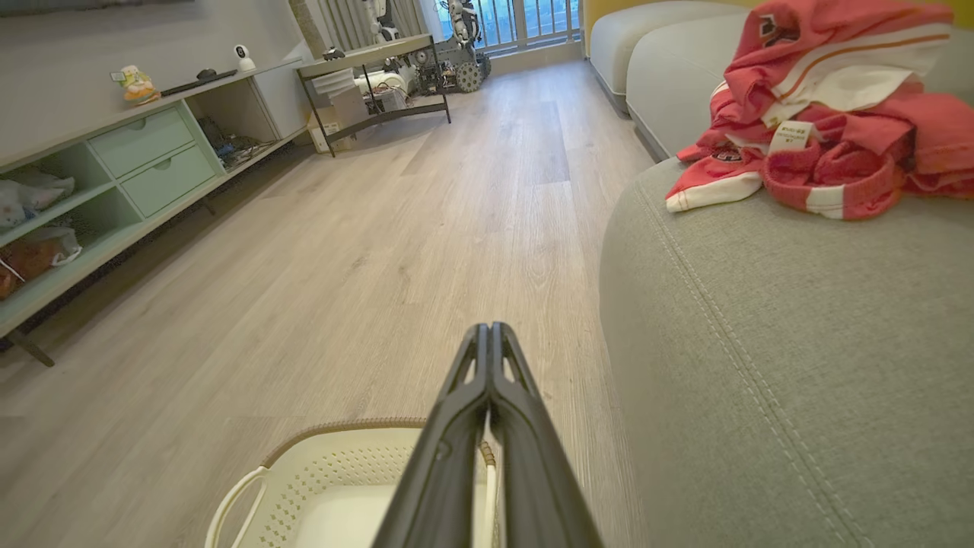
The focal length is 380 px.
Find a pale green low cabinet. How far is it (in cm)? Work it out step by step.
Pixel: (137, 160)
Edges: (133, 123), (150, 161)
Apparent size = √((150 − 133)² + (161 − 123)²) = 42 px
Real size ≈ 13.8 cm
Distance from the camera = focal length × real size ÷ apparent size = 380 × 13.8 ÷ 42 = 124.9 cm
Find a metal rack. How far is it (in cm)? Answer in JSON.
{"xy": [386, 51], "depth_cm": 197.8}
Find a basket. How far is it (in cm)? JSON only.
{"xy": [335, 473], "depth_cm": 51.0}
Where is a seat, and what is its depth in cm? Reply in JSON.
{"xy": [784, 364], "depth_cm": 21.7}
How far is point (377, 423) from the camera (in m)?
0.474
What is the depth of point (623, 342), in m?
0.388
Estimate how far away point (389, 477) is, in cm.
50.4
